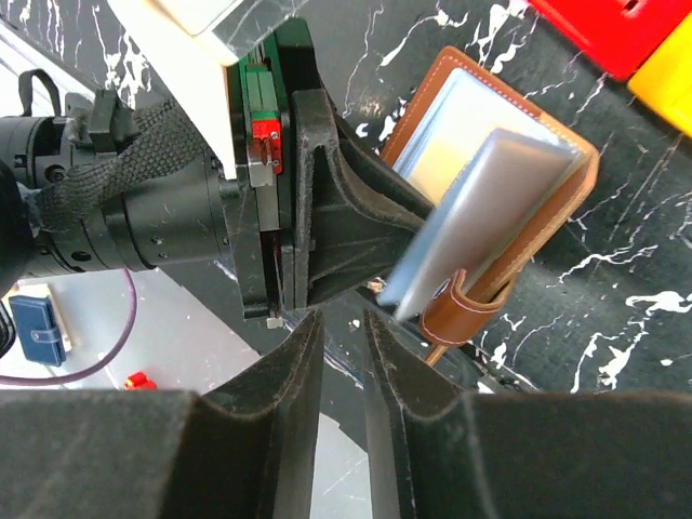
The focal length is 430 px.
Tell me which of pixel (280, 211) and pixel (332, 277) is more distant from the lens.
Pixel (332, 277).
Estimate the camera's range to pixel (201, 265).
38.5 cm.
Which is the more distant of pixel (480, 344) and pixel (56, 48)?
Pixel (56, 48).
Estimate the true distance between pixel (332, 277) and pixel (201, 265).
22.8 cm.
